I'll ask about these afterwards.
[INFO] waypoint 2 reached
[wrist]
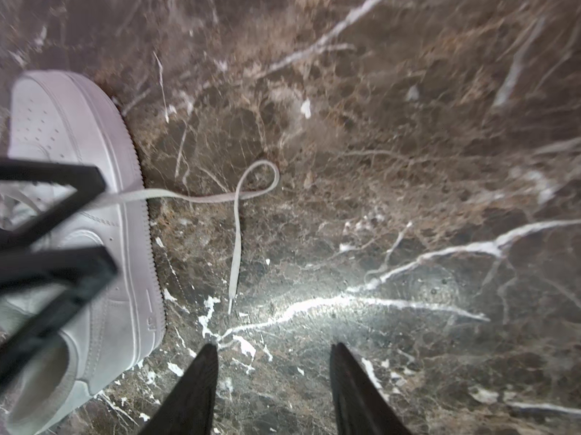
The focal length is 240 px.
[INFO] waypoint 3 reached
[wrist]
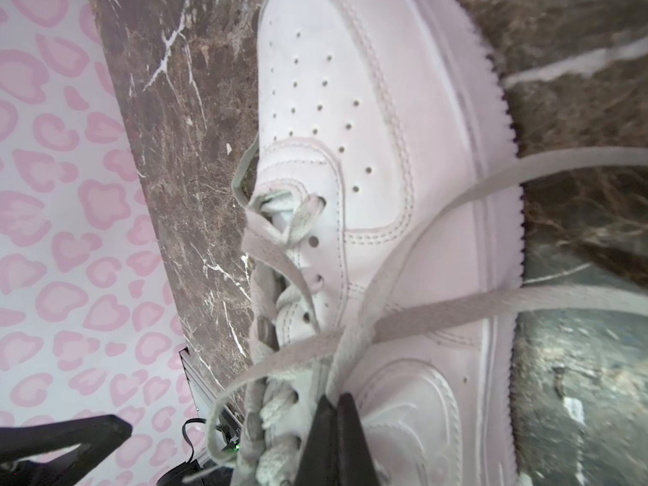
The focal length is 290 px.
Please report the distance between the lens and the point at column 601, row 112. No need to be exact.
9 centimeters
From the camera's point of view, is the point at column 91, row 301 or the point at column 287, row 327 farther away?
the point at column 91, row 301
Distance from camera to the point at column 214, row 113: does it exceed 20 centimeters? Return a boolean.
true
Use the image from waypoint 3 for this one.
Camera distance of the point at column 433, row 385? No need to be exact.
9 centimeters
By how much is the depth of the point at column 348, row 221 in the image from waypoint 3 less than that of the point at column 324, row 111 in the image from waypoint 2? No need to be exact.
8 centimeters
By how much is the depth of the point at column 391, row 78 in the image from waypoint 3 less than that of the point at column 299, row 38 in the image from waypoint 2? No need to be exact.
8 centimeters
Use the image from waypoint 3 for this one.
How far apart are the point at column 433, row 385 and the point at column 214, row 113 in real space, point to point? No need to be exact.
27 centimeters
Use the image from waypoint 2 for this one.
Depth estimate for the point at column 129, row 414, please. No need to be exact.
32 centimeters
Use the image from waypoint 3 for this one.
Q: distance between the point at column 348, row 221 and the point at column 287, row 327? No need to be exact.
4 centimeters
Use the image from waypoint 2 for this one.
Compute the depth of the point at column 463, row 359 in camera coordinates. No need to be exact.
18 centimeters
